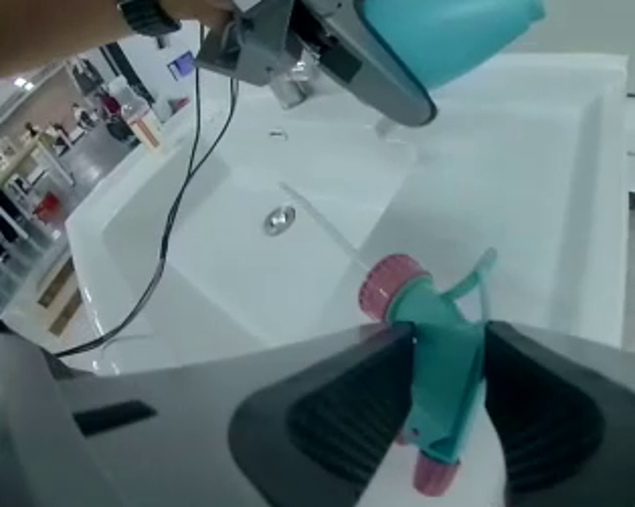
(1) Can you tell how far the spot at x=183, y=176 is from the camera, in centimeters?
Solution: 75.9 centimeters
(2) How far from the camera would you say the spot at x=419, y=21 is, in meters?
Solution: 0.142 meters
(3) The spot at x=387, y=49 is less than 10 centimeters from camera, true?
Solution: no
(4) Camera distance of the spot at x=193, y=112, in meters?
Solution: 0.828 meters
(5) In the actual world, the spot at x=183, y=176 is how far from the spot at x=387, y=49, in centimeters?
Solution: 70.6 centimeters
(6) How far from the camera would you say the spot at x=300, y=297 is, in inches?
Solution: 19.7 inches
